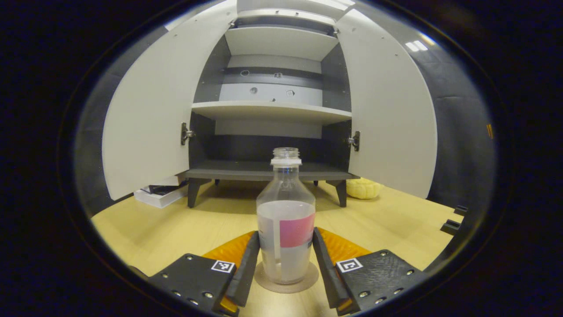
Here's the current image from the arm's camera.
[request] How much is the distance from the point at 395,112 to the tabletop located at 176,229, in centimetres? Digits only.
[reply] 62
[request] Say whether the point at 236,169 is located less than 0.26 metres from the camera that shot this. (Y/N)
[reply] N
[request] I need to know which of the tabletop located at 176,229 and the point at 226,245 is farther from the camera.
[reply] tabletop located at 176,229
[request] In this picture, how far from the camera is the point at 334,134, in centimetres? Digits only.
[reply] 49
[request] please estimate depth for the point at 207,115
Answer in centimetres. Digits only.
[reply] 41
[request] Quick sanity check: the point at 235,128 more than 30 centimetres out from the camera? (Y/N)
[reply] Y
